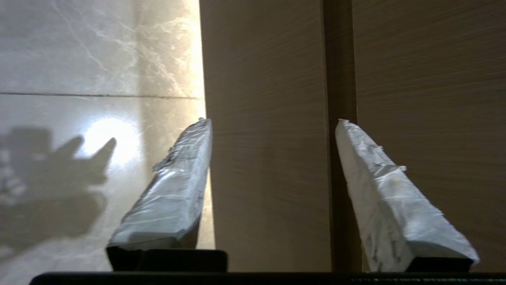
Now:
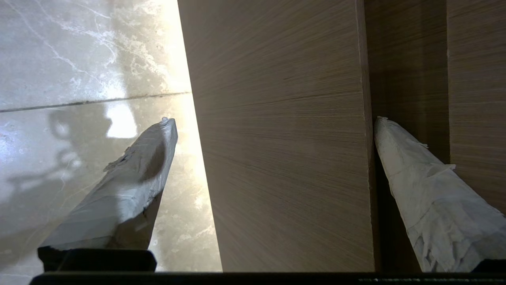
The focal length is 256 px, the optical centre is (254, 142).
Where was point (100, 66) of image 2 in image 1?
[122, 68]
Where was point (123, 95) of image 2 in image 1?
[137, 93]
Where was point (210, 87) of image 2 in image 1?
[229, 82]
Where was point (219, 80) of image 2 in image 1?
[238, 76]
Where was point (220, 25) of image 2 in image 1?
[244, 42]
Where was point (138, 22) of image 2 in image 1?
[157, 37]
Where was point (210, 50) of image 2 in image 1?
[233, 57]
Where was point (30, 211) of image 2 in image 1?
[45, 183]
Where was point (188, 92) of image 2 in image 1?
[191, 97]
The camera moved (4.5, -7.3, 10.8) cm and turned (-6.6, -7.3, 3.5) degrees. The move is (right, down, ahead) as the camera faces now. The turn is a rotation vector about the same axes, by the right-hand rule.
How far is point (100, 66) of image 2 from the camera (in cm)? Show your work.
In image 1: (122, 68)
Lens distortion: small
With the camera's turn undone = (122, 68) rotated by (6.6, 7.3, -3.5) degrees = (152, 47)
Disparity in x = 152 - 100 = 52 px
Pixels from centre = 152 - 254 = -102 px
Depth = (focal length · move right - pixels from centre · move ahead) / disparity = (256 · 4.5 - (-102) · 10.8) / 52 = (1152 - (-1101.6)) / 52 = 2253.6 / 52 = 43.3 cm
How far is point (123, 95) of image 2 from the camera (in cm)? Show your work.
In image 1: (137, 93)
Lens distortion: small
With the camera's turn undone = (137, 93) rotated by (6.6, 7.3, -3.5) degrees = (168, 71)
Disparity in x = 168 - 123 = 45 px
Pixels from centre = 168 - 254 = -86 px
Depth = (focal length · move right - pixels from centre · move ahead) / disparity = (256 · 4.5 - (-86) · 10.8) / 45 = (1152 - (-928.8)) / 45 = 2080.8 / 45 = 46.2 cm
